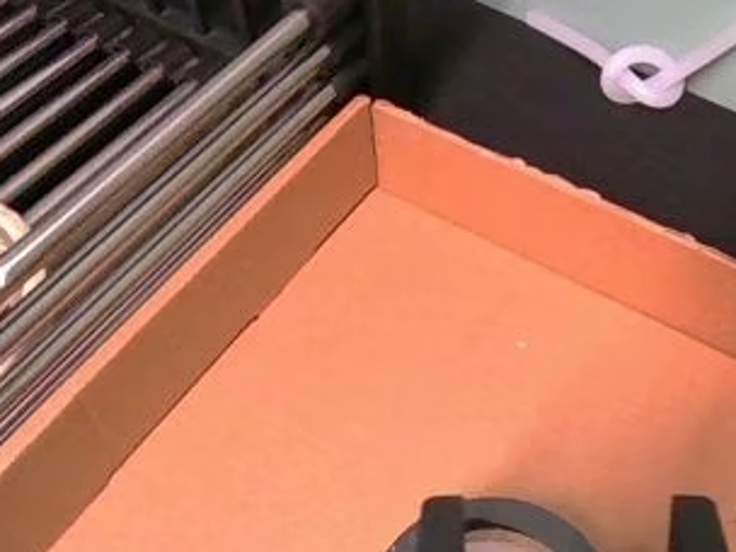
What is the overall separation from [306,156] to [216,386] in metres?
0.072

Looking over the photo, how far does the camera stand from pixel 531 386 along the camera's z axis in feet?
0.917

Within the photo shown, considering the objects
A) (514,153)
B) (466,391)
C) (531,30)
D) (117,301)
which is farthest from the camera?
(531,30)

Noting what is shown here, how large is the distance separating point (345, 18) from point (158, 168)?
0.076 meters

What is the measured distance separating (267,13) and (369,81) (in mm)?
53

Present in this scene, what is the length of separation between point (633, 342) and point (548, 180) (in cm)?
5.7

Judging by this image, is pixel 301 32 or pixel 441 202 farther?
pixel 441 202

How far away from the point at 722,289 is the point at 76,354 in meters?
0.173

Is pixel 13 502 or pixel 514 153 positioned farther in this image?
pixel 514 153

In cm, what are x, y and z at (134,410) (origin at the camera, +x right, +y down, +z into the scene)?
(-6.1, 3.6, 26.9)

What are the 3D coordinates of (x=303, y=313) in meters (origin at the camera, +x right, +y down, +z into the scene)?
(-0.019, 0.011, 0.302)

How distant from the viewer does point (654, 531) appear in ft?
0.816

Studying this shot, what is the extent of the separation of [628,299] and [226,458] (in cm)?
12.7

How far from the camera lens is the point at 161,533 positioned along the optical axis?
26.3 centimetres

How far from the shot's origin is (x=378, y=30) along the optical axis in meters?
0.294

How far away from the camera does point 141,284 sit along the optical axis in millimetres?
264

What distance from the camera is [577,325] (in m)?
0.291

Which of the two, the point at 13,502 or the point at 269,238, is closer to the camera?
the point at 13,502

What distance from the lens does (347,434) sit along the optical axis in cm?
27.6

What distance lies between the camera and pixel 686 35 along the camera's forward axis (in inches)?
13.10

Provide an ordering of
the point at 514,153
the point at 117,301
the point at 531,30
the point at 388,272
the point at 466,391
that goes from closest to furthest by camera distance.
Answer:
the point at 117,301 < the point at 466,391 < the point at 388,272 < the point at 514,153 < the point at 531,30

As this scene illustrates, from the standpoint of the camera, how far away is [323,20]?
273 millimetres

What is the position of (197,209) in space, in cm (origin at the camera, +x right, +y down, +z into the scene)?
(-4.5, -1.8, 27.1)
